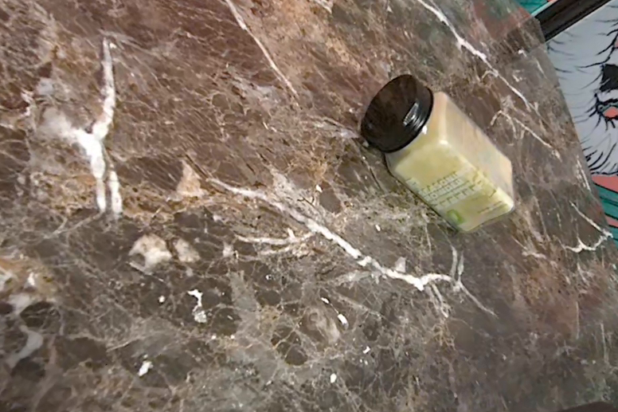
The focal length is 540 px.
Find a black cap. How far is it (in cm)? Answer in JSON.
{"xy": [399, 111], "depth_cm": 30.4}
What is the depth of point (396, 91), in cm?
31.3
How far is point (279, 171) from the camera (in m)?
0.261
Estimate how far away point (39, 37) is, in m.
0.193
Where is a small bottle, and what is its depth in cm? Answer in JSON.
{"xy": [447, 161], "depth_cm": 31.3}
